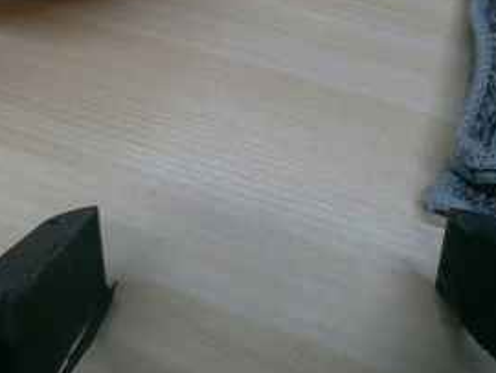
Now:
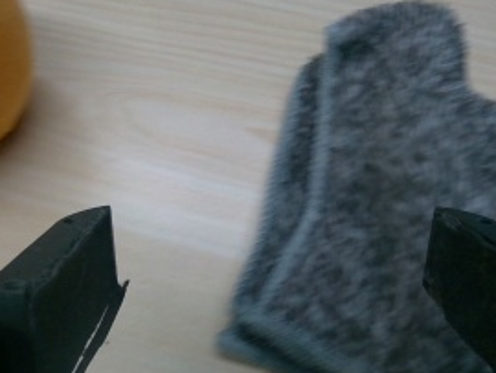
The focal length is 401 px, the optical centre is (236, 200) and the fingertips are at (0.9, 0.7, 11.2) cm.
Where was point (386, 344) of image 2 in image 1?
out of view
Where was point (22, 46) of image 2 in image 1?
out of view
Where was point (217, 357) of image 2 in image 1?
[427, 217]
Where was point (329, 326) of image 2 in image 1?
out of view
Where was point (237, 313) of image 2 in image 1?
[464, 158]
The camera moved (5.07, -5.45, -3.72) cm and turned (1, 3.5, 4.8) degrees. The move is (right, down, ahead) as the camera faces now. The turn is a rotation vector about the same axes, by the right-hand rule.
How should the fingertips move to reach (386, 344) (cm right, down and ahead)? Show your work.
In image 1: out of view, so can't triangulate
Depth ≈ 13.0 cm
Right of the camera = (x - centre x) · depth / focal length = (386 - 236) · 13.0 / 401 = 4.9 cm
Down from the camera = (y - centre y) · depth / focal length = (344 - 200) · 13.0 / 401 = 4.7 cm
From the fingertips = (right, down, depth) - fingertips = (4.9, 4.7, 13.0) - (0.9, 0.7, 11.2) = (4.0, 4.0, 1.8) cm
Between the fingers? no
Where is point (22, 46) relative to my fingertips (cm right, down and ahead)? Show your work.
In image 1: out of view, so can't triangulate
Depth ≈ 17.3 cm
Right of the camera = (x - centre x) · depth / focal length = (22 - 236) · 17.3 / 401 = -9.2 cm
Down from the camera = (y - centre y) · depth / focal length = (46 - 200) · 17.3 / 401 = -6.6 cm
From the fingertips = (right, down, depth) - fingertips = (-9.2, -6.6, 17.3) - (0.9, 0.7, 11.2) = (-10.1, -7.3, 6.1) cm
Between the fingers? no
